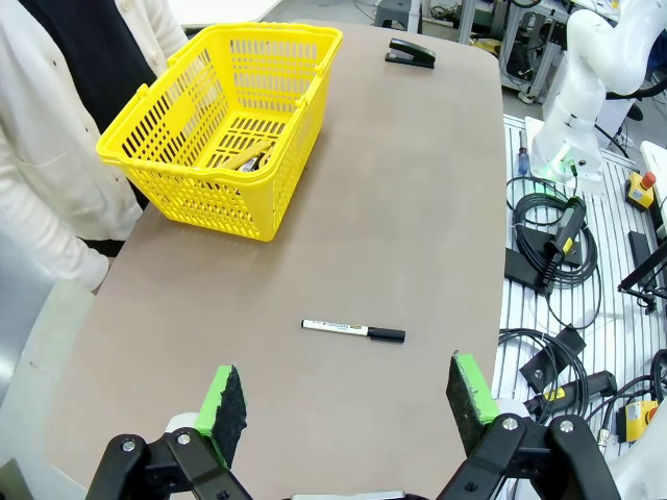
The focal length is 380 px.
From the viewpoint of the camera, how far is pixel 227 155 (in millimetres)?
649

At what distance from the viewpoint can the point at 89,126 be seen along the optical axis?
1.593ft

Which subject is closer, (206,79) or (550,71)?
(206,79)

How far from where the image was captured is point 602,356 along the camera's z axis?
0.59 meters

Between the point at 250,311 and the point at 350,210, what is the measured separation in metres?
0.22

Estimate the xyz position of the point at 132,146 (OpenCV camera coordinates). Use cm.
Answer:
(-28.4, -15.2, 47.4)

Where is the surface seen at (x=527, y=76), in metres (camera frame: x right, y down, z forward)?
(1.259, -1.130, 2.011)

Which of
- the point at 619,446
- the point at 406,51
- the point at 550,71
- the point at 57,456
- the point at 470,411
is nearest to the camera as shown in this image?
the point at 470,411

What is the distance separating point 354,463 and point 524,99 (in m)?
2.41

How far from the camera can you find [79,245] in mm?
555

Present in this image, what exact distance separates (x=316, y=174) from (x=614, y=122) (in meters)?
2.08

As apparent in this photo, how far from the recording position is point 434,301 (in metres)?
0.51

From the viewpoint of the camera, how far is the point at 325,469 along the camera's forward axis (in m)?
0.40

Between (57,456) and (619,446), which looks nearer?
(57,456)

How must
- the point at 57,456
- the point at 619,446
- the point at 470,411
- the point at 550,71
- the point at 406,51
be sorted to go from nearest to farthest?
the point at 470,411 < the point at 57,456 < the point at 619,446 < the point at 406,51 < the point at 550,71

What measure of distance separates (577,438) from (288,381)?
1.365 feet

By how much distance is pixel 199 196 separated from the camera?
17.85 inches

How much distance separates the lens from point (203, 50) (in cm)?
56.6

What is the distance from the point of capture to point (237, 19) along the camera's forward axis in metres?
0.99

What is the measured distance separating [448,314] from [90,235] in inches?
25.38

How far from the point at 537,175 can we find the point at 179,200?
2.599 ft

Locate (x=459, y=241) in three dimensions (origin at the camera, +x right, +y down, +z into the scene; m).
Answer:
(0.197, -0.018, 0.563)

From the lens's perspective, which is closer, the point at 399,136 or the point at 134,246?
the point at 134,246
